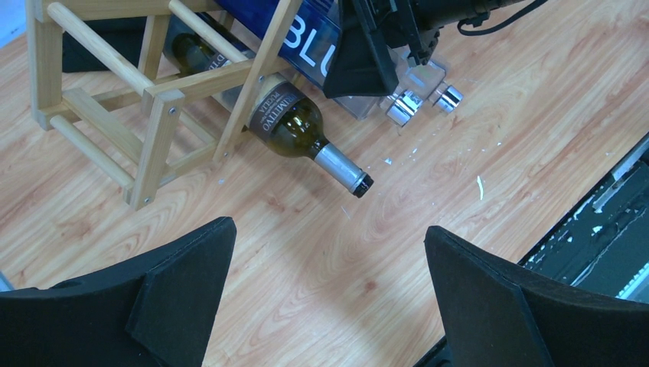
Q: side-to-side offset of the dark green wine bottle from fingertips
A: left 49 mm
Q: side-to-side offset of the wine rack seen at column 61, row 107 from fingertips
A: left 251 mm
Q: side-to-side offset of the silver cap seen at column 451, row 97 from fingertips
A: right 141 mm
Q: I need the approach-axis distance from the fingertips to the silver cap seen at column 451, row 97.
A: 255 mm
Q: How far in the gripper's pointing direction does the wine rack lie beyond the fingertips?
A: 164 mm
